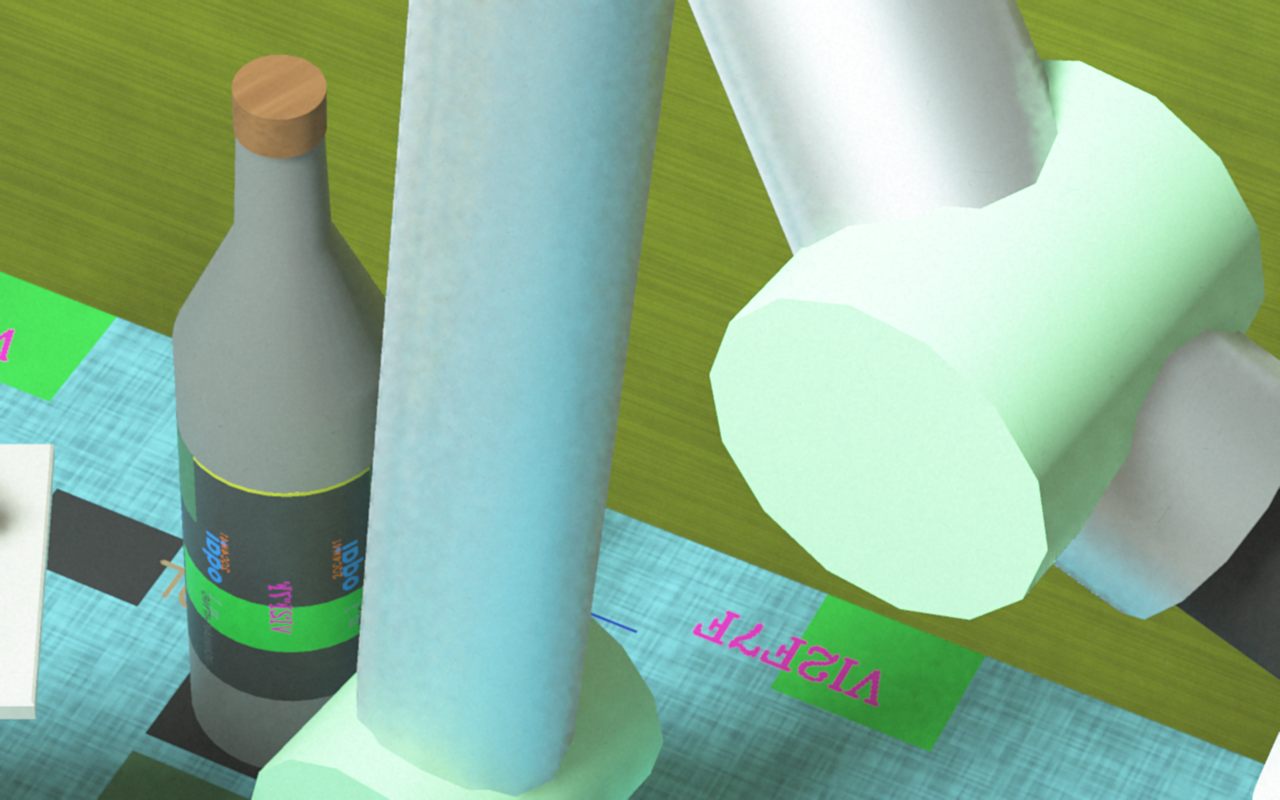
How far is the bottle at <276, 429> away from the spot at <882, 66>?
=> 1.6 ft
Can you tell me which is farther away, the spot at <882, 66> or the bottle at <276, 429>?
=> the bottle at <276, 429>
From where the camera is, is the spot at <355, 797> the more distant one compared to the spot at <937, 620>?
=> no
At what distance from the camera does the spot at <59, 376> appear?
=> 6.0 ft
